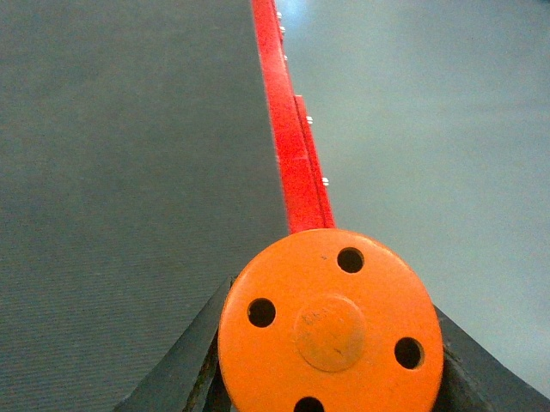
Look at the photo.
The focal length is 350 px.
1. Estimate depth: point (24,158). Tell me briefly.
From where the picture was taken, point (24,158) is about 32.2 cm away.
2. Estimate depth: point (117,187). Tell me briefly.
From where the picture was taken, point (117,187) is about 30.6 cm away.
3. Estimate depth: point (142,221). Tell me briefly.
From where the picture was taken, point (142,221) is about 28.6 cm away.
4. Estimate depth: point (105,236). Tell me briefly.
From where the picture was taken, point (105,236) is about 27.6 cm away.
